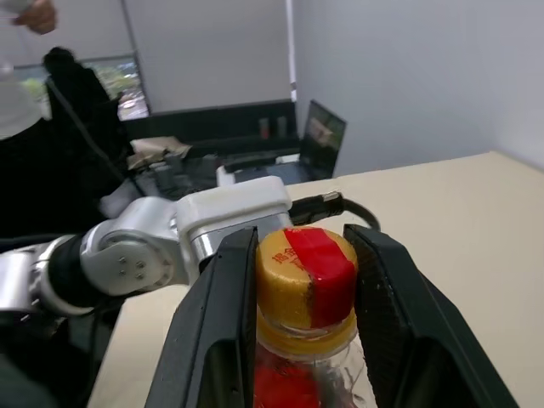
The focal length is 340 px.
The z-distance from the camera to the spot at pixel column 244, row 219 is 0.13 m.
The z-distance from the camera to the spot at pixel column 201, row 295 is 0.07 m.
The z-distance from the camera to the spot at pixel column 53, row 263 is 0.24 m.
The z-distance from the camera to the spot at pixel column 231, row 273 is 0.07 m.
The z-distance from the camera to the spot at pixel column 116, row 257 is 0.22 m.
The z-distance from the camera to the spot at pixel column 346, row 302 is 0.08 m.
